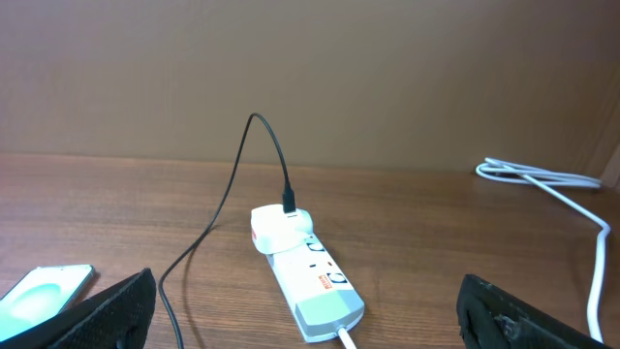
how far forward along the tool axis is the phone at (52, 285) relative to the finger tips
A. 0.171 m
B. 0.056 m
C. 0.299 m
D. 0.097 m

A

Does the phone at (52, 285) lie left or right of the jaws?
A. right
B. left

B

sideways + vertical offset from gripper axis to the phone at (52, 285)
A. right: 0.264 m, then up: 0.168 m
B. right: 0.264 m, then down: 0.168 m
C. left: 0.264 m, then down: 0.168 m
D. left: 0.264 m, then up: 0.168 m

C

